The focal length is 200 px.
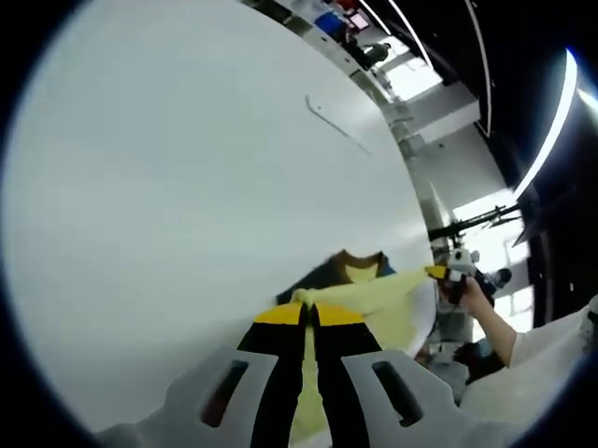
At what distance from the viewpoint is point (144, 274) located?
10.0 cm

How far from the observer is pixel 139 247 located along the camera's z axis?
0.10 m

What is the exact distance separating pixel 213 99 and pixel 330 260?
247 mm

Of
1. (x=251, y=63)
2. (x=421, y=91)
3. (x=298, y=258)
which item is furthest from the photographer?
(x=421, y=91)

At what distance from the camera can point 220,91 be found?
198mm

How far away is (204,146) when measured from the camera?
166 mm

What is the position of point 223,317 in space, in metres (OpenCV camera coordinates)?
(-0.065, 0.076, 0.132)

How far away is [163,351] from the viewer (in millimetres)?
87

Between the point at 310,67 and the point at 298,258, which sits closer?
the point at 298,258

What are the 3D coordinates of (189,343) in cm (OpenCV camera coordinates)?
(-8.6, 8.9, 10.5)

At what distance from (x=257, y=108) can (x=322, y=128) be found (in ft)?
0.51

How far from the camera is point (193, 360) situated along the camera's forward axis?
10.0 cm

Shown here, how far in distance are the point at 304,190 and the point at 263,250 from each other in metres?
0.10

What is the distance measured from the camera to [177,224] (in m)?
0.13

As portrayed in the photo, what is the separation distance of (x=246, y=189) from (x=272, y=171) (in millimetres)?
47

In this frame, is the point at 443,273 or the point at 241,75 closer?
the point at 241,75

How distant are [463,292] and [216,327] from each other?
535 millimetres

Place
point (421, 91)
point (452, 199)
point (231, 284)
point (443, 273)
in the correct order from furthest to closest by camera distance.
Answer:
point (421, 91)
point (452, 199)
point (443, 273)
point (231, 284)

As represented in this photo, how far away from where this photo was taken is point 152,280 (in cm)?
10.3

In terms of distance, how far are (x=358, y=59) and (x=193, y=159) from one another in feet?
9.04

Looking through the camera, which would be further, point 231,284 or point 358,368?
point 231,284

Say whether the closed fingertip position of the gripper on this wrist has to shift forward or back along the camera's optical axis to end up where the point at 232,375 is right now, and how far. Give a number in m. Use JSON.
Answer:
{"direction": "back", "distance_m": 0.076}

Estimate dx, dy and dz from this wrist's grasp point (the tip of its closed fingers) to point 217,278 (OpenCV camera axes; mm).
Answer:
(-69, -4, 17)

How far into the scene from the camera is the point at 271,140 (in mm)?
238

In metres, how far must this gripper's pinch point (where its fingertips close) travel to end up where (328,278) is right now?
0.10

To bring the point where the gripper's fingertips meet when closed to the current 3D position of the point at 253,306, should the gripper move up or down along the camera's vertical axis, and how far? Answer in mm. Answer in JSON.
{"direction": "down", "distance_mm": 23}

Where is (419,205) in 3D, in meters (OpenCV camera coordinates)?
(0.528, -0.069, 0.828)
